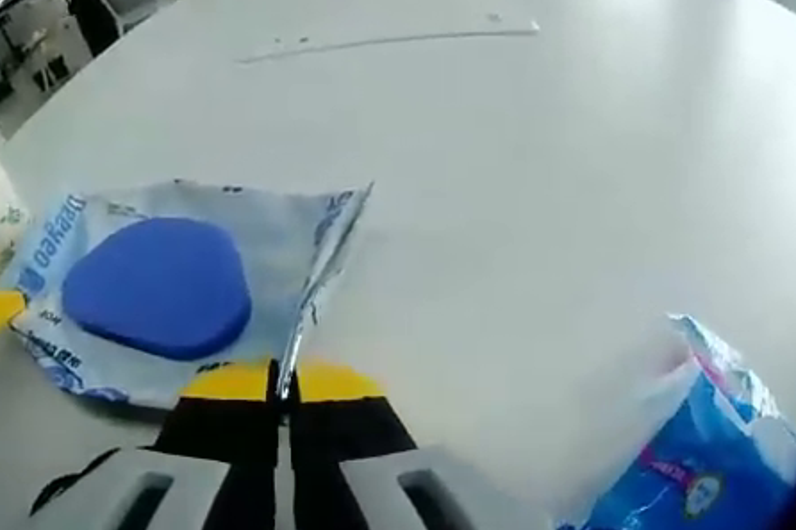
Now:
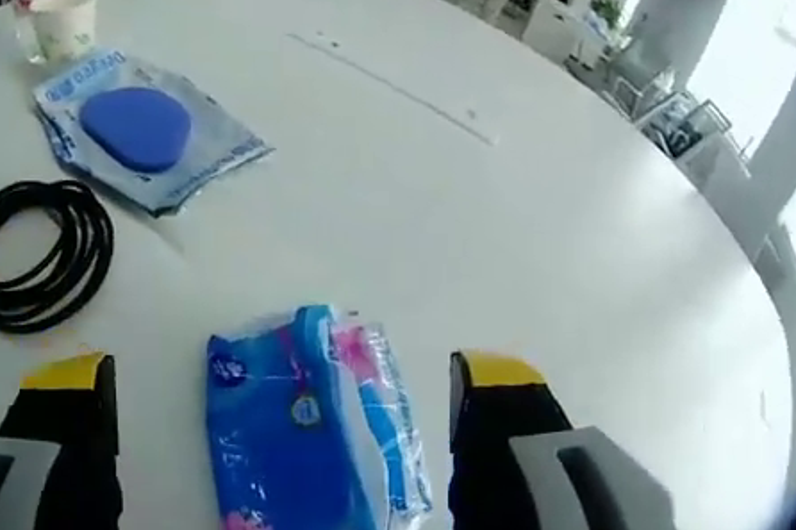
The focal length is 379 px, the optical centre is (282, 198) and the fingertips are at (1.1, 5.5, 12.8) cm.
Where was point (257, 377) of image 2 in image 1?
[633, 521]
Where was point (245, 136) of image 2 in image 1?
[319, 205]
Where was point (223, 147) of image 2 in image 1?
[298, 245]
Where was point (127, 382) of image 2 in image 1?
out of view
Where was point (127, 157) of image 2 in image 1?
[170, 345]
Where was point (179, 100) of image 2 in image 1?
[187, 216]
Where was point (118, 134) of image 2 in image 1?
[139, 311]
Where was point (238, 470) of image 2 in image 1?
out of view
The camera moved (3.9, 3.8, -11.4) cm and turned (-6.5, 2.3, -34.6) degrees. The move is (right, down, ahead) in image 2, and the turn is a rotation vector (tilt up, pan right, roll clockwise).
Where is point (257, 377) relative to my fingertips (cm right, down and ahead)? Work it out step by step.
Same point in image 1: (633, 521)
Lens distortion: too large to triangulate
Depth by eye ~ 16.4 cm
Right of the camera ~ -1.1 cm
Down from the camera ~ 8.5 cm
Offset = (right, down, depth) - fingertips = (-1.1, 8.5, 16.4) - (1.1, 5.5, 12.8) = (-2.2, 3.0, 3.6) cm
Would the fingertips close on that exact spot? no
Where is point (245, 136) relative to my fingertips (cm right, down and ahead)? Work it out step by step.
Same point in image 1: (319, 205)
Lens distortion: small
With the camera's turn undone = (319, 205) rotated by (6.5, -2.3, 34.6) degrees = (307, 180)
Disparity in x = 307 - 245 = 62 px
Pixels from centre = 307 - 282 = 25 px
Depth = (focal length * move right - pixels from centre * move ahead) / disparity = (379 * 3.9 - 25 * (-11.4)) / 62 = (1478.1 - (-285)) / 62 = 1763.1 / 62 = 28.4 cm
Right of the camera = (x - centre x) * depth / focal length = (245 - 282) * 28.4 / 379 = -2.8 cm
Down from the camera = (y - centre y) * depth / focal length = (136 - 198) * 28.4 / 379 = -4.6 cm
Offset = (right, down, depth) - fingertips = (-2.8, -4.6, 28.4) - (1.1, 5.5, 12.8) = (-3.9, -10.1, 15.6) cm
Would the fingertips close on that exact spot? no
